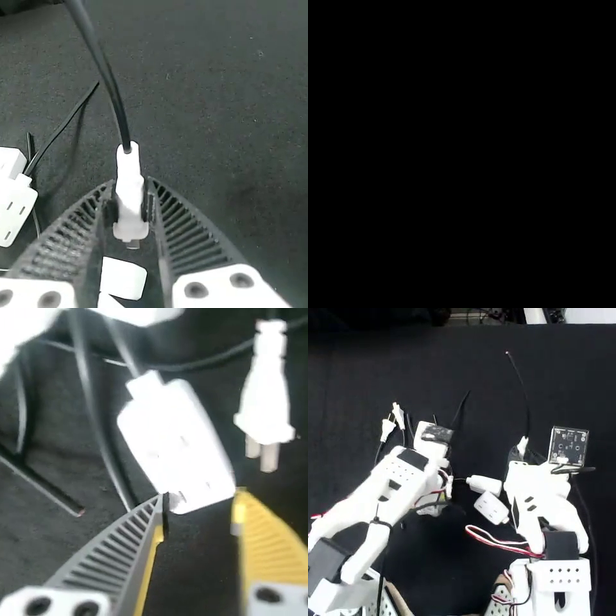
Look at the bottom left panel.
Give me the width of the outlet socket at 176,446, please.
Approx. 1.3 in.
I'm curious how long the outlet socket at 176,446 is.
Approx. 2.3 in.
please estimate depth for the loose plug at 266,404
Approx. 4.1 in.
